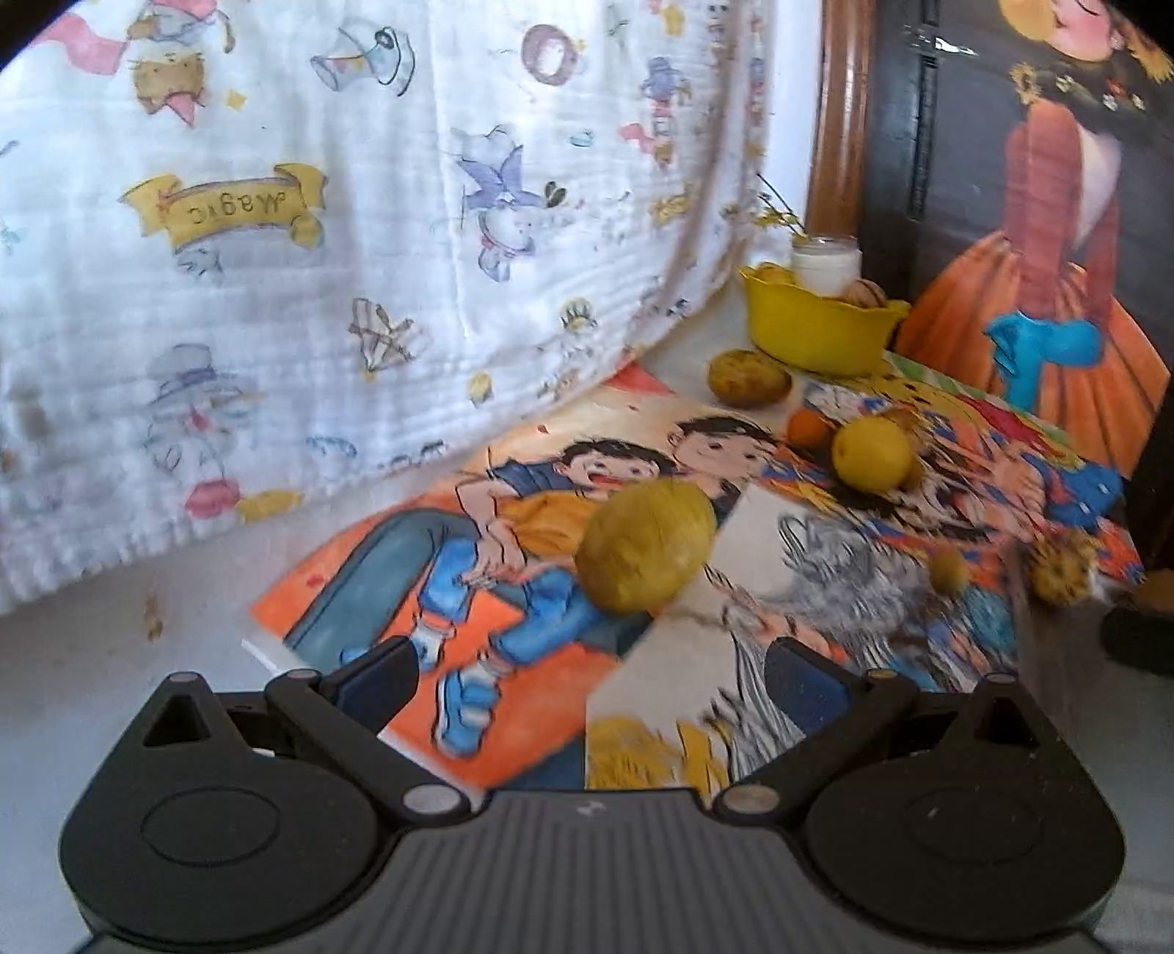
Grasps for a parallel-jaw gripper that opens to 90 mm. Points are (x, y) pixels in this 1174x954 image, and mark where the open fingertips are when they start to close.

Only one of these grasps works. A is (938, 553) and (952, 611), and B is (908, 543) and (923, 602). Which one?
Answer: A

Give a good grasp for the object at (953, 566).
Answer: [[894, 553], [992, 606]]

